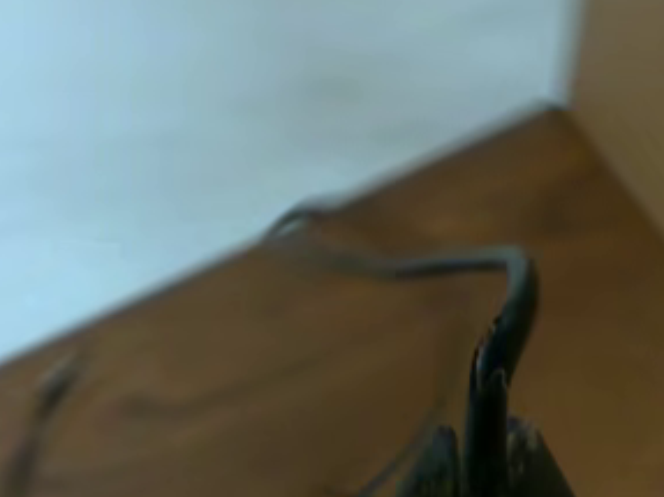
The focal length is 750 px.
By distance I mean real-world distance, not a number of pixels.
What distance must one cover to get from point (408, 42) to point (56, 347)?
1.057ft

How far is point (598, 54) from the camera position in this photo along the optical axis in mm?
511

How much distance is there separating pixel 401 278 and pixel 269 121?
0.515ft

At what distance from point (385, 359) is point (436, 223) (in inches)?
4.57

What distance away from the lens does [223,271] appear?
57.7cm

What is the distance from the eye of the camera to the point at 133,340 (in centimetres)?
56.0

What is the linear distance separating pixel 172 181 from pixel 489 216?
0.236 meters

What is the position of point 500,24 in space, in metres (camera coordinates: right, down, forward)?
(0.116, -0.154, 0.499)

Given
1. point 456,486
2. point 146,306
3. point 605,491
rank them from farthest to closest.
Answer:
point 146,306
point 605,491
point 456,486

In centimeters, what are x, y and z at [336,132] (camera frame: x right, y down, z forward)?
(0.5, -7.8, 51.2)

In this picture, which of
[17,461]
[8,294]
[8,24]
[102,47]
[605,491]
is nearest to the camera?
[8,24]

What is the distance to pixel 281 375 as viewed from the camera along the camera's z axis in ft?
1.744

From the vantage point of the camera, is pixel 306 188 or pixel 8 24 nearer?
pixel 8 24

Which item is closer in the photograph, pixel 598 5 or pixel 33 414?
pixel 598 5

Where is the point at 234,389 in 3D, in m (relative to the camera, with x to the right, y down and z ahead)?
(-0.063, 0.095, 0.532)

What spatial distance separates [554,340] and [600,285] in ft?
0.189

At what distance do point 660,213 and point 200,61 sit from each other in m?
0.341

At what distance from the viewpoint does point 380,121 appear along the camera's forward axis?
20.62 inches

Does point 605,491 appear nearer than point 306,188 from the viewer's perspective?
Yes

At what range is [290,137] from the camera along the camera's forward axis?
0.495 meters

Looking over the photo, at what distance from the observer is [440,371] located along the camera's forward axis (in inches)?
20.33

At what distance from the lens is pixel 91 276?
51.9cm

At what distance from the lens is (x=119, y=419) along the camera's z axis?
533 millimetres
